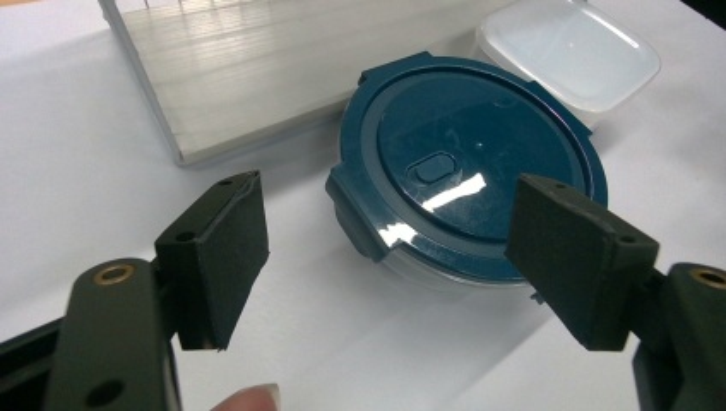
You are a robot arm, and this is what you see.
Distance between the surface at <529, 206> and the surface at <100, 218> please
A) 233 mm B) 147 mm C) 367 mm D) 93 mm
A) 233 mm
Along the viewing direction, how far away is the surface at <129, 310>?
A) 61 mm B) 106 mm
A) 61 mm
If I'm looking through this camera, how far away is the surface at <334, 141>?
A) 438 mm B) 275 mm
B) 275 mm
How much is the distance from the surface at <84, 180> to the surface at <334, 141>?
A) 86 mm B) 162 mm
B) 162 mm
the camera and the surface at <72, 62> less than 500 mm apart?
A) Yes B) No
A) Yes
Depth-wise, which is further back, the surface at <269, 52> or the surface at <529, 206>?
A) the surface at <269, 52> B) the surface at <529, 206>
A) the surface at <269, 52>
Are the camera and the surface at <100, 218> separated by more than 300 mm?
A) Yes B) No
B) No
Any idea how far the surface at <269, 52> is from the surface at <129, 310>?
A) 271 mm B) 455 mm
A) 271 mm
